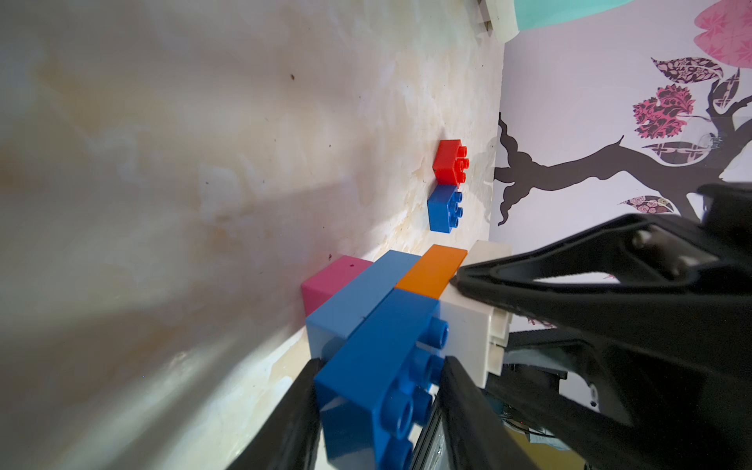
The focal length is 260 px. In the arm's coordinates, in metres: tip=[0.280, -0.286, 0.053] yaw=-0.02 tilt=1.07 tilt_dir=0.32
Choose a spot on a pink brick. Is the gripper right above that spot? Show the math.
Pink brick: at (331, 276)
Where the gripper would land: (297, 339)
Error right in the picture ≈ 0.015 m
Error up in the picture ≈ 0.024 m
Picture right, in the arm's axes = (cos(yaw), sin(yaw)) = (cos(-0.02), sin(-0.02)) = (1.000, -0.020)
Picture up, in the arm's axes = (-sin(yaw), cos(yaw)) = (0.020, 1.000)
Move = error right × picture right + error up × picture up = 0.015 × (1.000, -0.020) + 0.024 × (0.020, 1.000) = (0.015, 0.024) m
Goal = tip + move = (0.280, -0.286) + (0.015, 0.024) = (0.295, -0.262) m
Distance to move = √(0.015² + 0.024²) = 0.028 m
Lined up (within 0.02 m)? 0.028 ≥ 0.02, so no
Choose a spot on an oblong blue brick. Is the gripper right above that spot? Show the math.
Oblong blue brick: at (378, 346)
Where the gripper would land: (297, 339)
Error right in the picture ≈ -0.010 m, after correcting for the viewing angle (in raw pixels, the point is right of the landing spot)
Error up in the picture ≈ 0.018 m, after correcting for the viewing angle (in raw pixels, the point is below the landing spot)
Picture right, in the arm's axes = (cos(yaw), sin(yaw)) = (cos(-0.02), sin(-0.02)) = (1.000, -0.020)
Picture up, in the arm's axes = (-sin(yaw), cos(yaw)) = (0.020, 1.000)
Move = error right × picture right + error up × picture up = -0.010 × (1.000, -0.020) + 0.018 × (0.020, 1.000) = (-0.010, 0.018) m
Goal = tip + move = (0.280, -0.286) + (-0.010, 0.018) = (0.270, -0.268) m
Distance to move = √((-0.010)² + 0.018²) = 0.021 m
Lined up (within 0.02 m)? 0.021 ≥ 0.02, so no
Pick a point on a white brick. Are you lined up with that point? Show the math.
White brick: at (468, 325)
Where the gripper would land: (297, 339)
Error right in the picture ≈ 0.023 m
Error up in the picture ≈ 0.014 m
Picture right, in the arm's axes = (cos(yaw), sin(yaw)) = (cos(-0.02), sin(-0.02)) = (1.000, -0.020)
Picture up, in the arm's axes = (-sin(yaw), cos(yaw)) = (0.020, 1.000)
Move = error right × picture right + error up × picture up = 0.023 × (1.000, -0.020) + 0.014 × (0.020, 1.000) = (0.023, 0.014) m
Goal = tip + move = (0.280, -0.286) + (0.023, 0.014) = (0.303, -0.272) m
Distance to move = √(0.023² + 0.014²) = 0.027 m
Lined up (within 0.02 m)? 0.027 ≥ 0.02, so no
